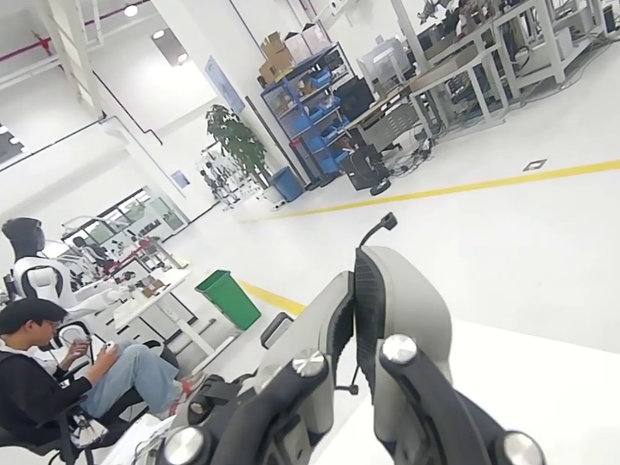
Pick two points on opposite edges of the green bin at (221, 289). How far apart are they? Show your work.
True span ~ 48.9 cm
Opposite edges: (208, 277), (253, 322)
Span in pixels = sqrt((253 - 208)**2 + (322 - 277)**2) = 64 px
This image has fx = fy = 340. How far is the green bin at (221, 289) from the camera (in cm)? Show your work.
Depth = focal length * true span / span in pixels = 340 * 48.9 / 64 = 259.8 cm
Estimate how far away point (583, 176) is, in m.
1.887
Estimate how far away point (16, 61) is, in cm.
551.1
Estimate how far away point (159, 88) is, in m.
6.389
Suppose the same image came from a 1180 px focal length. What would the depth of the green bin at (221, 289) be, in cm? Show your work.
Depth = focal length * true span / span in pixels = 1180 * 48.9 / 64 = 901.6 cm
